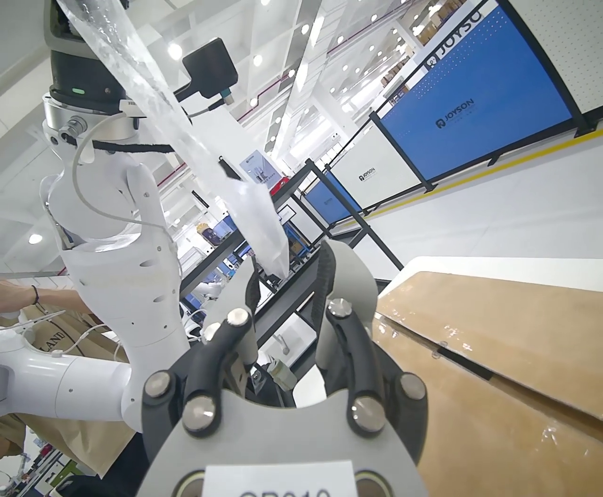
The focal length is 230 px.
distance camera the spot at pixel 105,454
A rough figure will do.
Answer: About 54 cm
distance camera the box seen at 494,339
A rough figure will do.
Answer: About 21 cm
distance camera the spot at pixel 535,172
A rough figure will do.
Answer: About 138 cm
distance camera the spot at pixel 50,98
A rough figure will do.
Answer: About 17 cm
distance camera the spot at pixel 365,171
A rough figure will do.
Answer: About 314 cm
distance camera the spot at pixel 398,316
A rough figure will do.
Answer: About 34 cm
